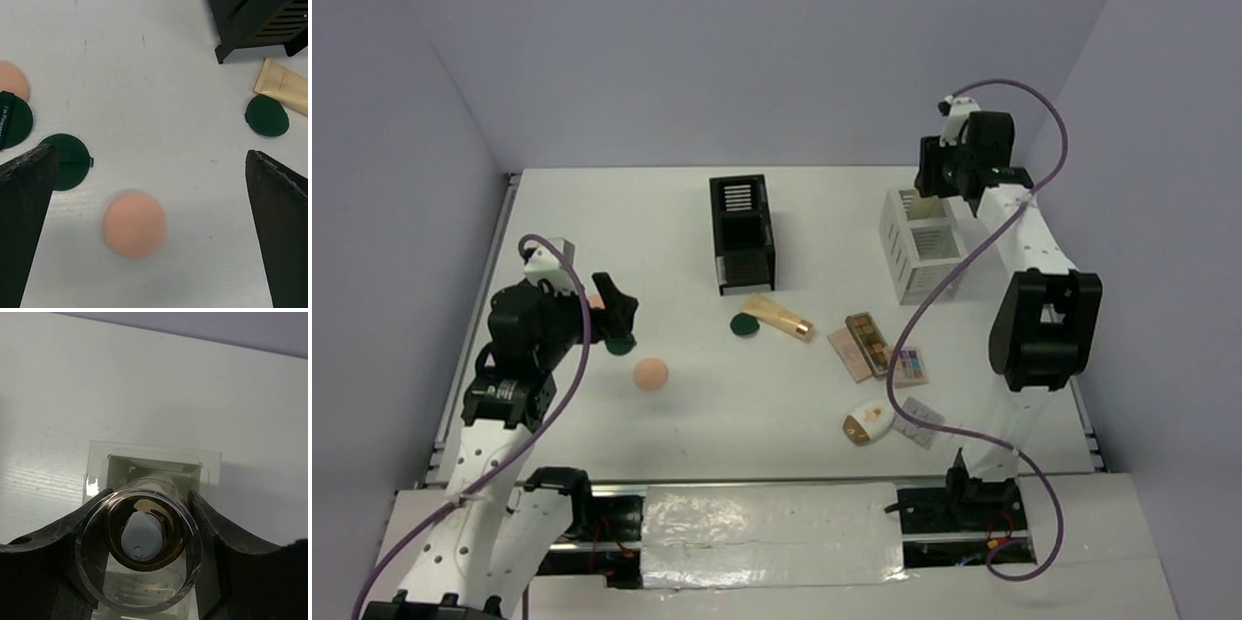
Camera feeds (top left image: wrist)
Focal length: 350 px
With respect to the gripper tips, the lateral displacement of the peach round puff at (x=134, y=223) is 21mm to the left.
Depth-wise, along the approach, the peach round puff at (x=134, y=223) lies in front of the fingers by 49mm.
